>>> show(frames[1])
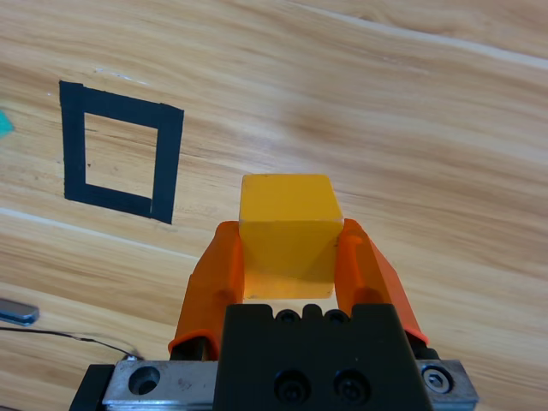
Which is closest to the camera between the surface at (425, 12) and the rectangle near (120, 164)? The surface at (425, 12).
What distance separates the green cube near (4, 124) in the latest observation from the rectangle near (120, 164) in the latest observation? 4 inches.
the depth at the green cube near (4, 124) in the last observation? 11 inches.
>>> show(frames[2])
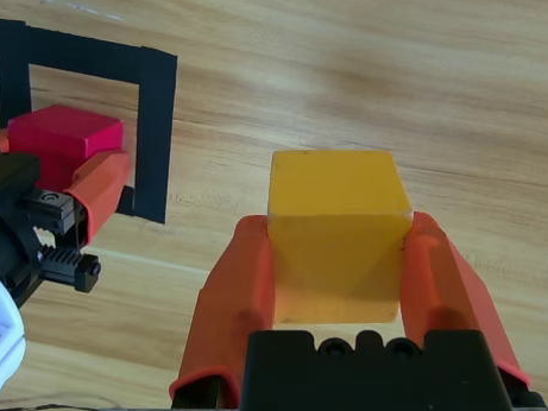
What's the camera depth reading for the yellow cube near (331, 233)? 5 inches.
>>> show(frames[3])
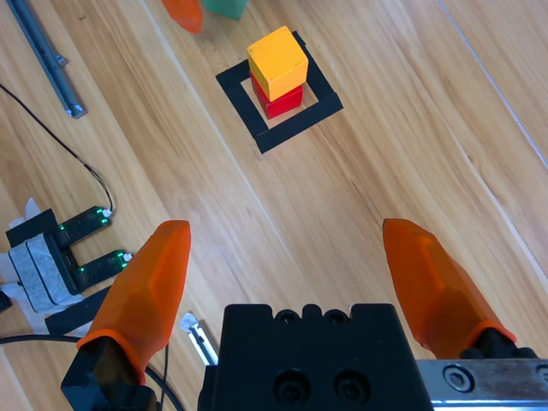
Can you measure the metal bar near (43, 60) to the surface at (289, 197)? 12 inches.
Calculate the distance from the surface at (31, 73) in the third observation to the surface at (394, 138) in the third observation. 16 inches.
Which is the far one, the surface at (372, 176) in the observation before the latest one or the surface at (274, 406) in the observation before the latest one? The surface at (372, 176) in the observation before the latest one.
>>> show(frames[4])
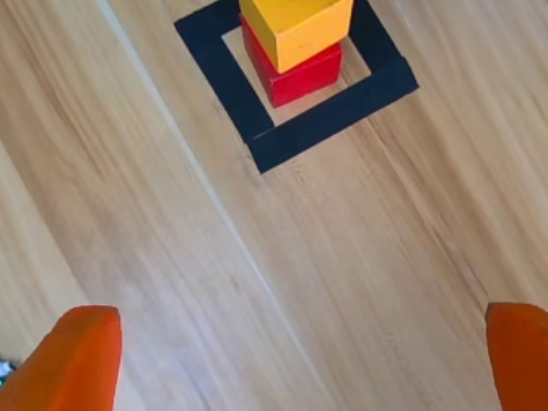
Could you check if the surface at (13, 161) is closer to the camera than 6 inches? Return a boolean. False
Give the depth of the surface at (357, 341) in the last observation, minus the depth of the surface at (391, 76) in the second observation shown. 4 inches.
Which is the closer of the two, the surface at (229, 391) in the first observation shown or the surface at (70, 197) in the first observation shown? The surface at (229, 391) in the first observation shown.
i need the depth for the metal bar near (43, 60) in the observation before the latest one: 14 inches.
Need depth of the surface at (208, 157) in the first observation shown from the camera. 11 inches.
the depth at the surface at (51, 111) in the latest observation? 15 inches.
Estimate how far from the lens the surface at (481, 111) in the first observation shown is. 9 inches.
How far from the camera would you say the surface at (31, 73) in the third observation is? 15 inches.
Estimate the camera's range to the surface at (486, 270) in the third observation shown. 14 inches.
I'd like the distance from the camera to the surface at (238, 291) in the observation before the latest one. 14 inches.
